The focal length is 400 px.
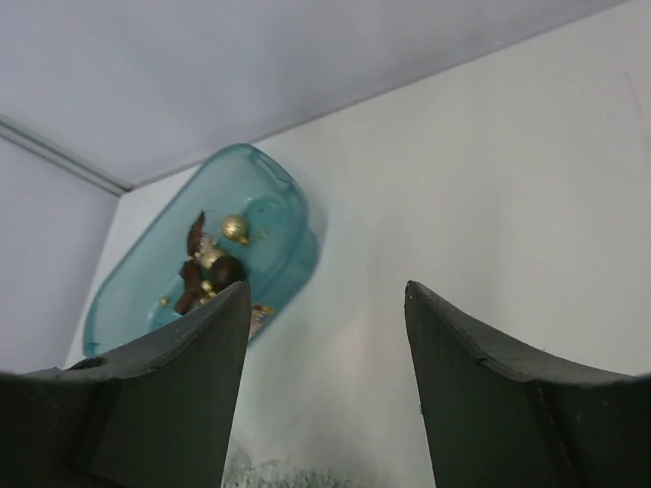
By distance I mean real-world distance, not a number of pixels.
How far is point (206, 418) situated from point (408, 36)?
50.8 cm

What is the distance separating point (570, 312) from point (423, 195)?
0.187 m

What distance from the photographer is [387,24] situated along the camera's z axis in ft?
1.553

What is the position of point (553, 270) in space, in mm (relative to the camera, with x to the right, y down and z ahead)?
(191, 21, 337)

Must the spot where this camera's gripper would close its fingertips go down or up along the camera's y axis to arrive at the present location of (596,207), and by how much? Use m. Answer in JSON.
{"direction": "up", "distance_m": 0.050}

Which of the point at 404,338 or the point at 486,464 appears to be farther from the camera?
the point at 404,338

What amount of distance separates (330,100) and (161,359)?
0.567 m

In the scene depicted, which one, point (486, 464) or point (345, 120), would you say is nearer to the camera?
point (486, 464)

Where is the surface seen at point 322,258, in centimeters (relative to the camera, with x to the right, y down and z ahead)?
(-0.9, 1.5, 48.2)

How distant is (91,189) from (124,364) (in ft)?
2.929

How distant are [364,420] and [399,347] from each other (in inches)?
3.00

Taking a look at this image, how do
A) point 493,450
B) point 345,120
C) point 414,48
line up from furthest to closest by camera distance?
point 345,120 → point 414,48 → point 493,450

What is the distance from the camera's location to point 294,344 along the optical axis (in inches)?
17.90

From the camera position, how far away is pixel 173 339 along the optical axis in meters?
0.091

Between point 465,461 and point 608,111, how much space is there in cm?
40.2

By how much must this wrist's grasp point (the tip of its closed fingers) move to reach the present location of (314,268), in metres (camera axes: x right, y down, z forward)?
(-0.017, 0.010, 0.333)

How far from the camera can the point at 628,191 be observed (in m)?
0.330

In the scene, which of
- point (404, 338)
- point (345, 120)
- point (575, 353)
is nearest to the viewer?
point (575, 353)

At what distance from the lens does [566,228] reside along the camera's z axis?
1.134 ft

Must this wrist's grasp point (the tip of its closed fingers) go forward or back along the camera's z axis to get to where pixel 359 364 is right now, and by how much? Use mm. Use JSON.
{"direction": "forward", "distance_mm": 252}

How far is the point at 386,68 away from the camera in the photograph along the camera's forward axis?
1.742 feet

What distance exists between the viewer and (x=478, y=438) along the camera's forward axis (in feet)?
0.251

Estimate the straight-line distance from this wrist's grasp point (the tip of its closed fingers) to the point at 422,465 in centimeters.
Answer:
26.1

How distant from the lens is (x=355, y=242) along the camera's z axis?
46.6 centimetres

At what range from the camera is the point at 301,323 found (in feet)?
1.513

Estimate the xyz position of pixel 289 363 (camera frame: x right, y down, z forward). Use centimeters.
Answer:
(-4.6, 13.2, 44.9)

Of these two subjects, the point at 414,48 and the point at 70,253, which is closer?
the point at 414,48
